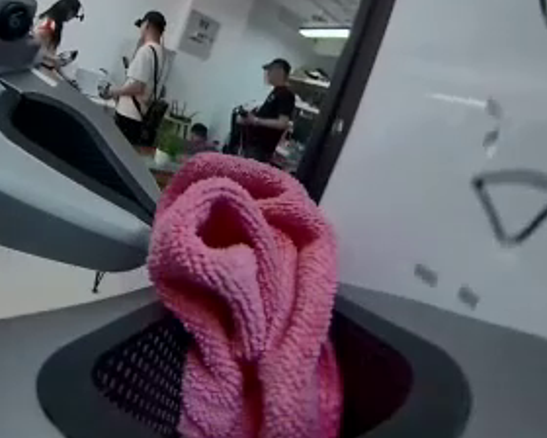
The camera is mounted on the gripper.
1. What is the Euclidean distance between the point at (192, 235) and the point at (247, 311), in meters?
Approximately 0.024 m.
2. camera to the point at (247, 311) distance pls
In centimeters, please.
Approximately 7.9 cm.
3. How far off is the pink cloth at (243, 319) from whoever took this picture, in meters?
Approximately 0.079 m.
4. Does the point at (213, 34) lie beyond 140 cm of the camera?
Yep.
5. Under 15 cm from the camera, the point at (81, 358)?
Yep.
